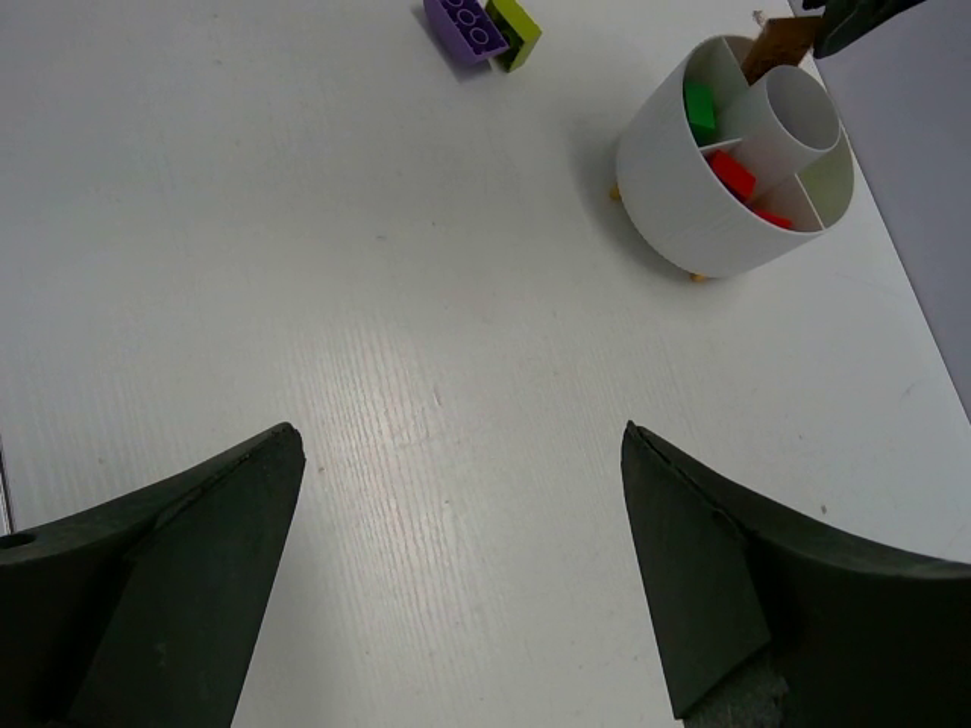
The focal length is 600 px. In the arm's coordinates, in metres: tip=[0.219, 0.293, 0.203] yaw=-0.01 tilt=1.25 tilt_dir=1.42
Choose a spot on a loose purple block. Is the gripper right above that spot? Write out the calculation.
Loose purple block: pixel (468, 26)
Spot straight below the gripper: (338, 511)
Gap right in the picture ~ 0.053 m
Gap up in the picture ~ 0.325 m
Picture right, in the arm's axes = (cos(yaw), sin(yaw)) = (cos(-0.01), sin(-0.01)) = (1.000, -0.010)
Picture up, in the arm's axes = (-sin(yaw), cos(yaw)) = (0.010, 1.000)
Move = gap right * picture right + gap up * picture up = 0.053 * (1.000, -0.010) + 0.325 * (0.010, 1.000) = (0.056, 0.324) m
Goal = tip + move = (0.219, 0.293) + (0.056, 0.324) = (0.275, 0.617) m
Distance to move = sqrt(0.056**2 + 0.324**2) = 0.329 m
Lined up (within 0.02 m)? 0.329 >= 0.02, so no
